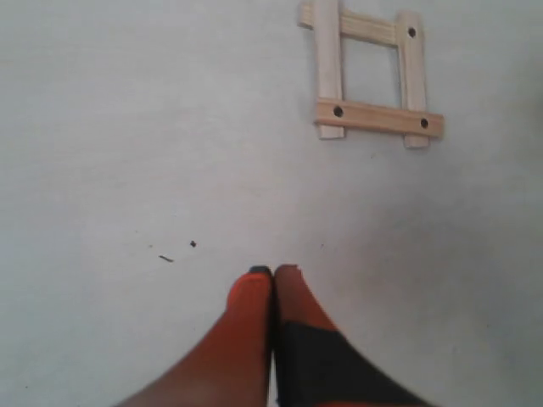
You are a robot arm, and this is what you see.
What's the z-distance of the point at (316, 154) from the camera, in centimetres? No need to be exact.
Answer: 30 cm
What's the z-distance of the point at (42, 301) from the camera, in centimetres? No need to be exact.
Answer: 23 cm
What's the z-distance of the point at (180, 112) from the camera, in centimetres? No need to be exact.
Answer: 27 cm
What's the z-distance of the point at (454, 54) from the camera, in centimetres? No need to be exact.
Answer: 37 cm
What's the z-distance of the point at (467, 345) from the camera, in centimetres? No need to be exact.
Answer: 32 cm
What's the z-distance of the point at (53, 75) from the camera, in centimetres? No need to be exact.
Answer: 24 cm
